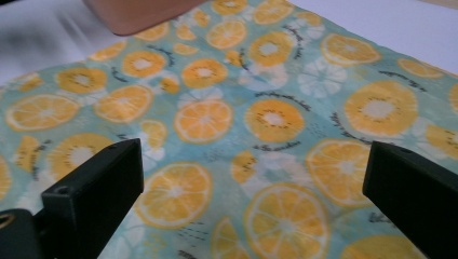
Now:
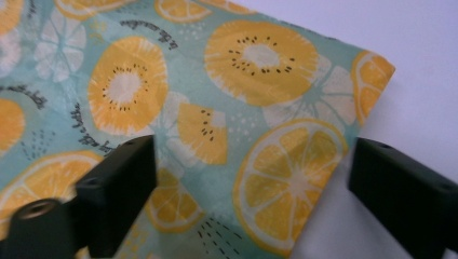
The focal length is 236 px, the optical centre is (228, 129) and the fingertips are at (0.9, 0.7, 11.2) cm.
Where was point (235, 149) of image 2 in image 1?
out of view
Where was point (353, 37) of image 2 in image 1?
out of view
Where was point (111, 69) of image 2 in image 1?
[367, 97]
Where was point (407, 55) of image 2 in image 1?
out of view
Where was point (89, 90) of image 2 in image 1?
[345, 106]
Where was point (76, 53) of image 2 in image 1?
[334, 84]
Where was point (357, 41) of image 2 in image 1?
out of view
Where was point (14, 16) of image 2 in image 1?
[282, 57]
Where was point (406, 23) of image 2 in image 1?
out of view
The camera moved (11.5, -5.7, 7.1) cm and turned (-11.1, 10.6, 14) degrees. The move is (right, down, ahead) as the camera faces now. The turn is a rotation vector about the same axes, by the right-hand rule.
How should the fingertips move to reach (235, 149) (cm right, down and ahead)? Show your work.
Match in image 1: out of view, so can't triangulate
Estimated depth ≈ 8.6 cm
Right of the camera = (x − centre x) × depth / focal length = (235 − 228) × 8.6 / 236 = 0.3 cm
Down from the camera = (y − centre y) × depth / focal length = (149 − 129) × 8.6 / 236 = 0.7 cm
From the fingertips = (right, down, depth) − fingertips = (0.3, 0.7, 8.6) − (0.9, 0.7, 11.2) = (-0.6, 0.0, -2.6) cm
Would closing now pinch that exact spot? maybe
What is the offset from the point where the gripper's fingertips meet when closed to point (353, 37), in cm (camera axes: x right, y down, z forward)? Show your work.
Match in image 1: out of view, so can't triangulate
Estimated depth ≈ 13.0 cm
Right of the camera = (x − centre x) × depth / focal length = (353 − 228) × 13.0 / 236 = 6.9 cm
Down from the camera = (y − centre y) × depth / focal length = (37 − 129) × 13.0 / 236 = -5.1 cm
From the fingertips = (right, down, depth) − fingertips = (6.9, -5.1, 13.0) − (0.9, 0.7, 11.2) = (6.0, -5.8, 1.8) cm
Would closing now pinch that exact spot? no
